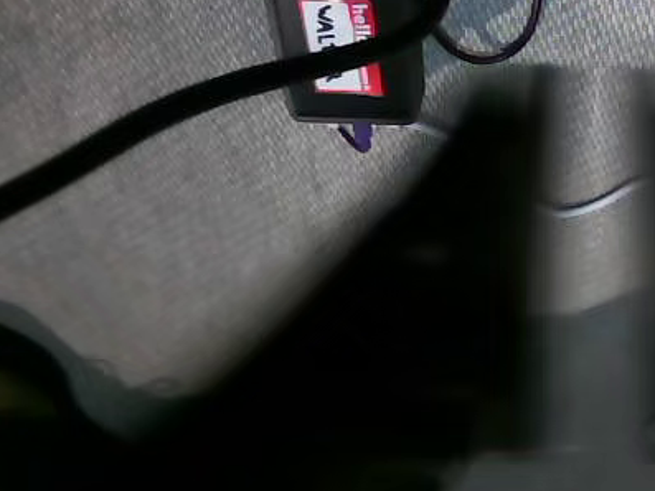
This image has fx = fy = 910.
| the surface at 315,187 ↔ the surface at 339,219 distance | 3.6 centimeters |
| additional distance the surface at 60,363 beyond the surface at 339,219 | 16.9 centimeters |
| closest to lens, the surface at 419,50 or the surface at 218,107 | the surface at 419,50 |
